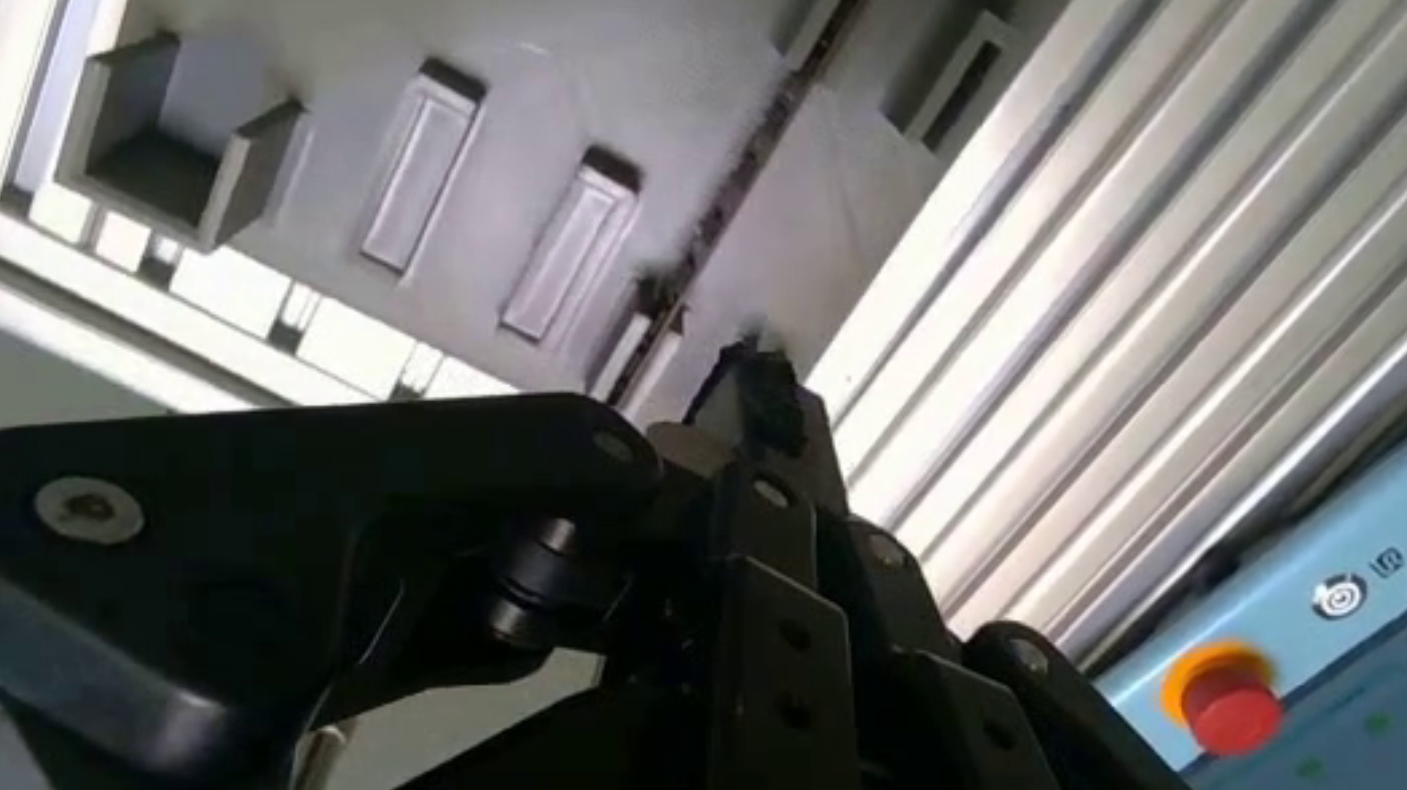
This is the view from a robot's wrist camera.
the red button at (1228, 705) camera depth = 33.8 cm
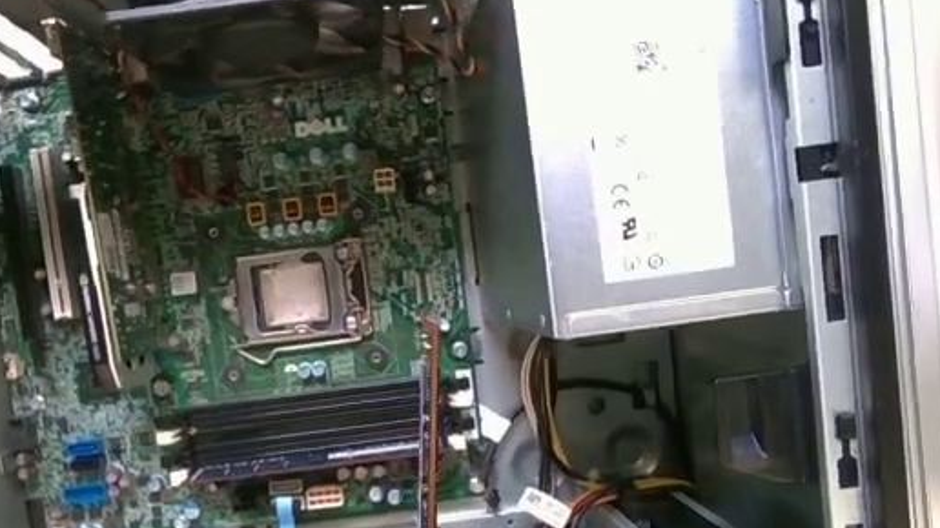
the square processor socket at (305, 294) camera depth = 37.1 cm
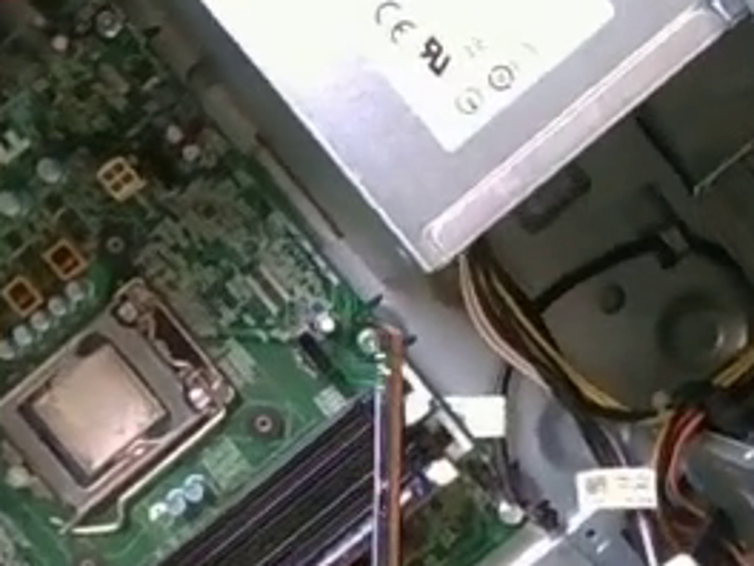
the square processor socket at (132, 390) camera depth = 36.5 cm
